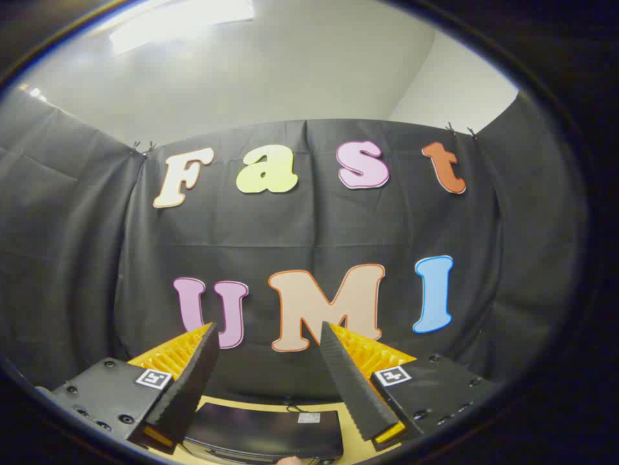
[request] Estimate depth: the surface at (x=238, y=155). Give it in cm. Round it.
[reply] 80
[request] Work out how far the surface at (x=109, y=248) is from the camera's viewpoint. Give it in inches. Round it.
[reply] 23
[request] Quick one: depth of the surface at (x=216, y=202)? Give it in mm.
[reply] 736
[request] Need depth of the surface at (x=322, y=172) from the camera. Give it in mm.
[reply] 764
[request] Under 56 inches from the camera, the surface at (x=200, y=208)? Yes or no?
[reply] Yes.
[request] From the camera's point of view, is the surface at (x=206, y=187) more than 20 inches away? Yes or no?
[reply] Yes.
